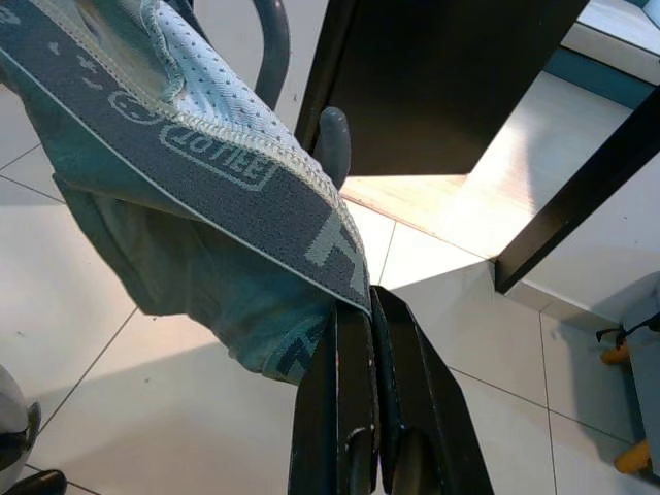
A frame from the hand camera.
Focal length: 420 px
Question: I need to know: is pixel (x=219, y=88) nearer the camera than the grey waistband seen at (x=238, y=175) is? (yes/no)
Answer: no

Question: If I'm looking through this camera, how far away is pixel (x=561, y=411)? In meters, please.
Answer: roughly 1.041 meters

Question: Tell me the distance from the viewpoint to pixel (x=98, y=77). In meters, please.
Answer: roughly 0.128 meters

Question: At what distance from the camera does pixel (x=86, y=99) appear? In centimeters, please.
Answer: roughly 12.2 centimeters

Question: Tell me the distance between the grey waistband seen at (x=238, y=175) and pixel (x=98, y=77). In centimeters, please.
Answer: roughly 6.1 centimeters

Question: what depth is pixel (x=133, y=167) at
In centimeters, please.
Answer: roughly 10.9 centimeters

